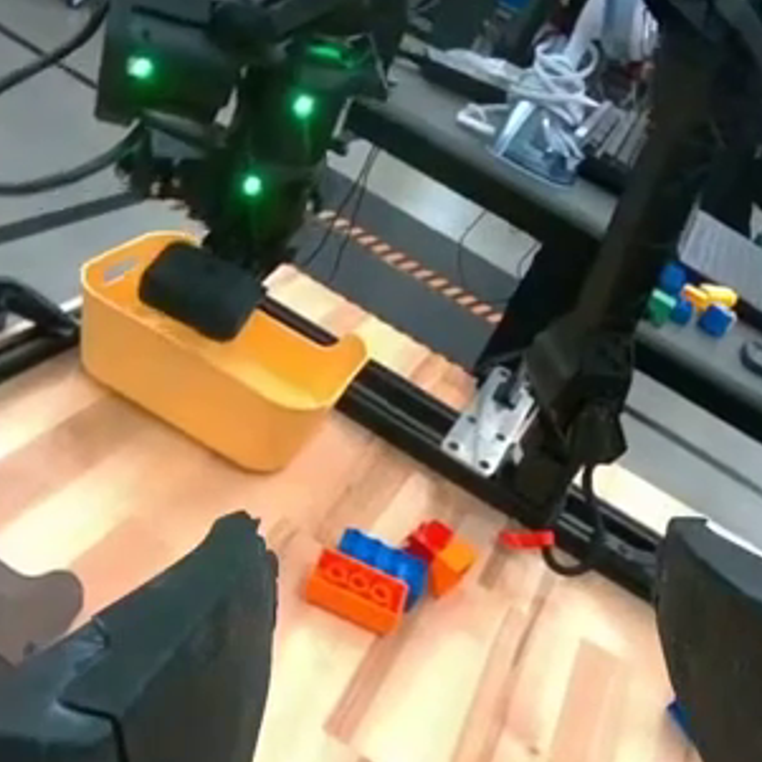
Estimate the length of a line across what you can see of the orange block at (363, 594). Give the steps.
Actual size ~ 6.3 cm
Edge pixels: (314, 572), (401, 612)
Size in the image = sqrt((401 - 314)**2 + (612 - 572)**2) = 96 px
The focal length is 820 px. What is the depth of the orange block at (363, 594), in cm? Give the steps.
Distance = focal length * actual size / size in the image = 820 * 6.3 / 96 = 53.8 cm
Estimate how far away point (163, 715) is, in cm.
6.5
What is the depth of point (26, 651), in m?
0.414
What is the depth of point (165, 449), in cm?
59.4
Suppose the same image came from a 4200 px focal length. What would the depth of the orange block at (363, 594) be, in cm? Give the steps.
Distance = focal length * actual size / size in the image = 4200 * 6.3 / 96 = 275.6 cm
